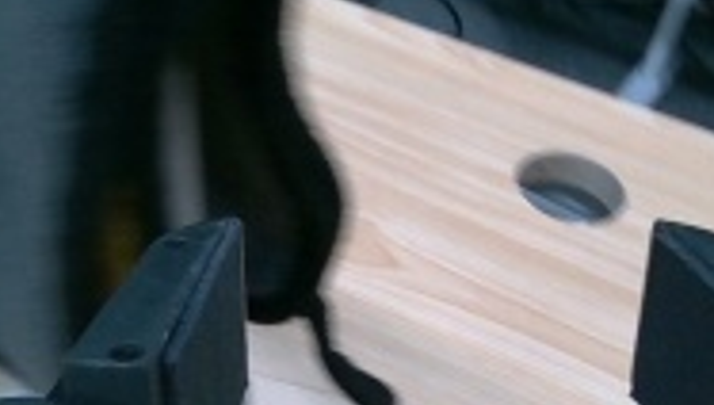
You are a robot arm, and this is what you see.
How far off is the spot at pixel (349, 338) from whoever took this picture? 29.6 cm
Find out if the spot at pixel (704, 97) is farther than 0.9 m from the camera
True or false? true
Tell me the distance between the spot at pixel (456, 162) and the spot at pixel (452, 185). 1.7 cm
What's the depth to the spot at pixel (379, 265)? 32.6 cm
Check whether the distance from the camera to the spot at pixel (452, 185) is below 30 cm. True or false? false
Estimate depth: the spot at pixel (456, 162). 37.9 cm
